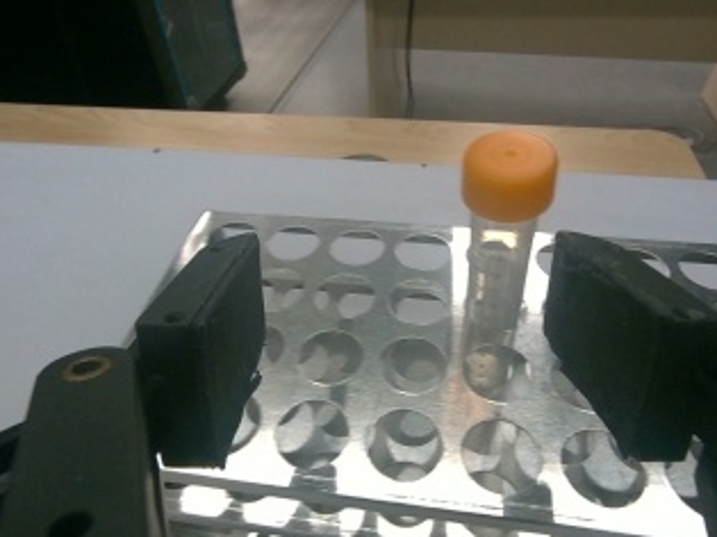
For a 0.36 inches opening, is the orange cap narrow enough?
Answer:
nope
